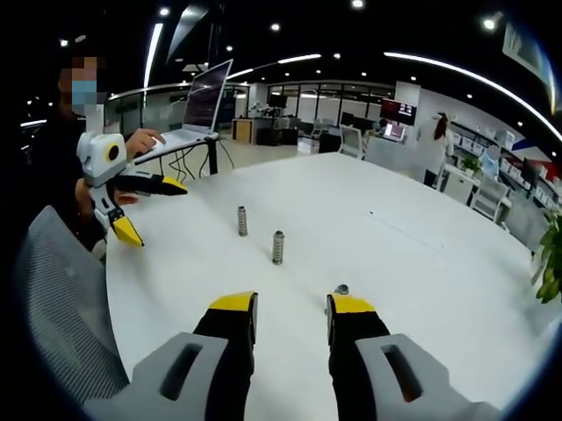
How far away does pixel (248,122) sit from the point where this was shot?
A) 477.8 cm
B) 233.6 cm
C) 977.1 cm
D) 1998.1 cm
A
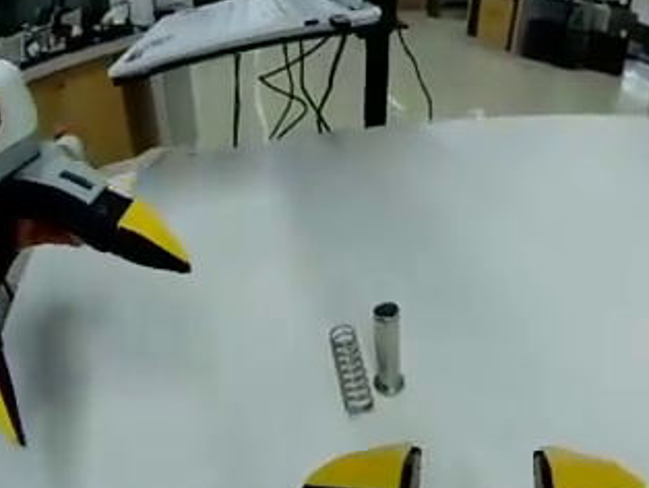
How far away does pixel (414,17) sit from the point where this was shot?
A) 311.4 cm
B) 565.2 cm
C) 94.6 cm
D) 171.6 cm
B
